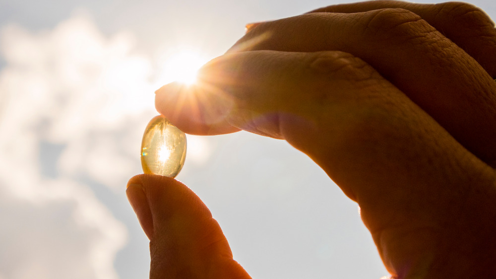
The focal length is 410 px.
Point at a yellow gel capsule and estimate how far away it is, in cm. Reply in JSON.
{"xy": [162, 148], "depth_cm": 9.9}
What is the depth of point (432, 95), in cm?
6.0
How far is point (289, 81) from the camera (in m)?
0.06
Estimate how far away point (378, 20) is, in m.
0.07
